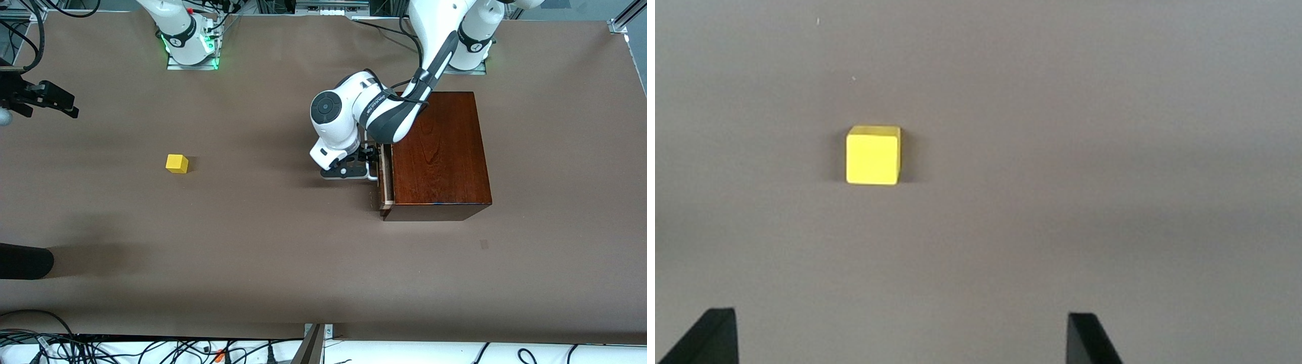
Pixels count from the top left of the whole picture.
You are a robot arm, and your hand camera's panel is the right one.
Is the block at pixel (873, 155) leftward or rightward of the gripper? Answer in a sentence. It's left for the block at pixel (873, 155).
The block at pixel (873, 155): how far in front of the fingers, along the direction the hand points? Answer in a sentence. The block at pixel (873, 155) is 38.2 centimeters ahead.
